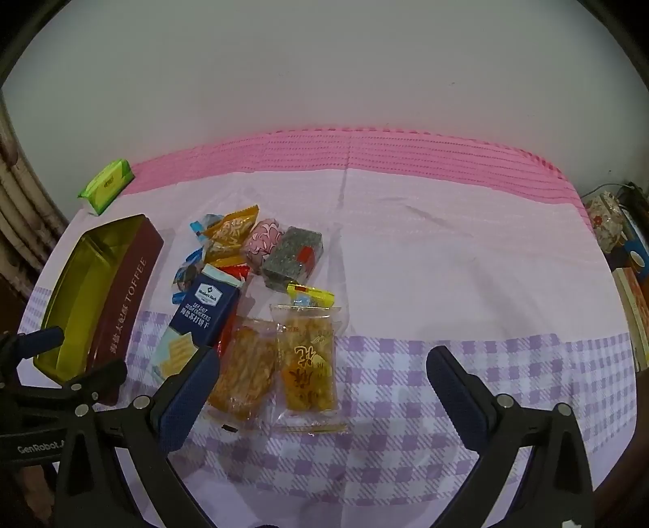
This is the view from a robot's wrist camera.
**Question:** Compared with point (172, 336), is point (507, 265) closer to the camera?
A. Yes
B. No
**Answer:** B. No

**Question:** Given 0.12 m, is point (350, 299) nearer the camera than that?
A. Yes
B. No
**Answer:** B. No

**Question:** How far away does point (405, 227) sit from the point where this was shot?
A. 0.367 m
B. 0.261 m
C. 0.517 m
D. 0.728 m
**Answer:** B. 0.261 m

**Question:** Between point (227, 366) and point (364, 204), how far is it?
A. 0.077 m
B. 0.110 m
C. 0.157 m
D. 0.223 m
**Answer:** D. 0.223 m

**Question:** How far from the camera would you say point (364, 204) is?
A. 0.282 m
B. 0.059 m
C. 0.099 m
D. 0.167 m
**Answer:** A. 0.282 m

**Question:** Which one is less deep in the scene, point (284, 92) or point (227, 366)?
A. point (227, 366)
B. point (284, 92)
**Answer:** A. point (227, 366)

